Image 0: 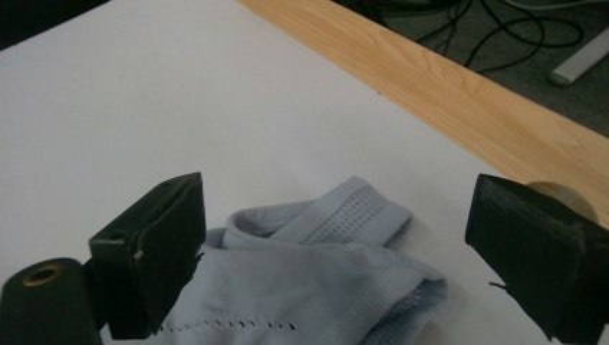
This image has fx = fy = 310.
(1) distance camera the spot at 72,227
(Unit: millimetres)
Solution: 237
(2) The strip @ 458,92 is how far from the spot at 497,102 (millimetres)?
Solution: 34
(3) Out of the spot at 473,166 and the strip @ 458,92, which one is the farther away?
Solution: strip @ 458,92
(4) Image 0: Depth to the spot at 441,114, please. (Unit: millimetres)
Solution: 280
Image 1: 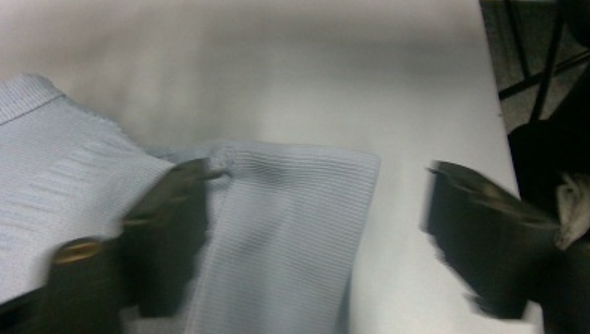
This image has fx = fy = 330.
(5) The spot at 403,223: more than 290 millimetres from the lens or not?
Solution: Nope.
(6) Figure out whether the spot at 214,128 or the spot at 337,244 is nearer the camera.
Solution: spot at 337,244
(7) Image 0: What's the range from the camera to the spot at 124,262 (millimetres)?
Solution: 61
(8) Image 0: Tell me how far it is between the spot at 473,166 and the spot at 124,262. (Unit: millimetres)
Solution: 227
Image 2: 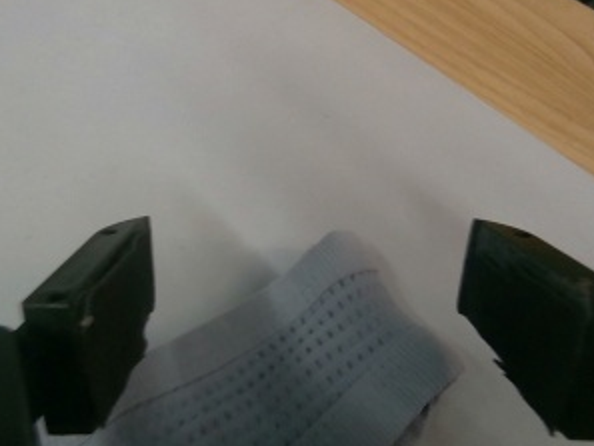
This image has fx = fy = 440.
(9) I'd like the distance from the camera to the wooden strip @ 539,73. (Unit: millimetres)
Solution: 200
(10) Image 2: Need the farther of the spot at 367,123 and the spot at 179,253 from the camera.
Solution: spot at 367,123
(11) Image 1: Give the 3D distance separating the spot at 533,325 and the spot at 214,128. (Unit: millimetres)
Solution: 184
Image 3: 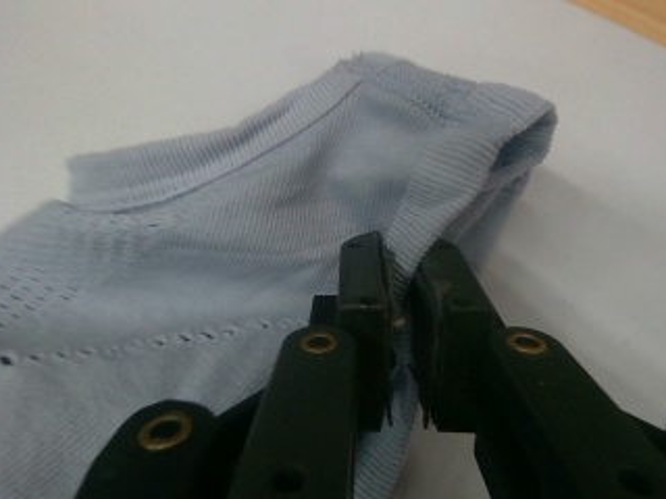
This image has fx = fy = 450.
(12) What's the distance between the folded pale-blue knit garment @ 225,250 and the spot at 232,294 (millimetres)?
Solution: 12
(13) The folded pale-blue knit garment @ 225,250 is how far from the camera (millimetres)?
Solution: 120
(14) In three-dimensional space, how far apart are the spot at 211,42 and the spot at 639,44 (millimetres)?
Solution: 155
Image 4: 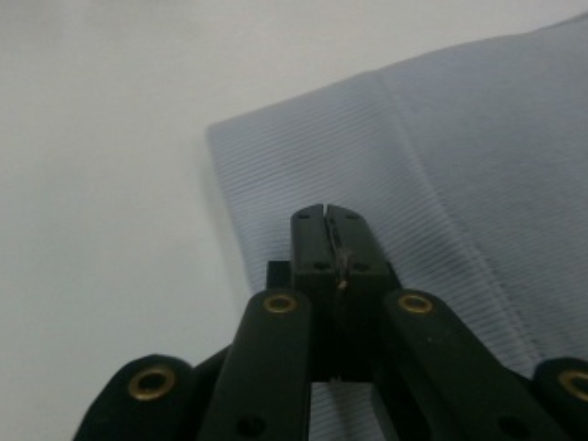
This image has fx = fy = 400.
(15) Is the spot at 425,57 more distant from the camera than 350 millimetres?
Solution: Nope.
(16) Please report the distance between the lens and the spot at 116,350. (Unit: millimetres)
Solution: 116
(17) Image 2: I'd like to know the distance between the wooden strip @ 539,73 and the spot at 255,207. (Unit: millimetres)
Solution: 145
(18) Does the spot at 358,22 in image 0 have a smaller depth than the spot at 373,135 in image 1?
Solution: Nope.
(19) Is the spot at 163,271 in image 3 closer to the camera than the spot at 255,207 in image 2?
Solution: Yep.
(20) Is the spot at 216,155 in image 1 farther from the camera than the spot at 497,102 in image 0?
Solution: Nope.
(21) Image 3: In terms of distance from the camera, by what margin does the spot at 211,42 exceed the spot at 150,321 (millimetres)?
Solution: 60
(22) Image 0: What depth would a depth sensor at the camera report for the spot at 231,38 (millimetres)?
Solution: 352
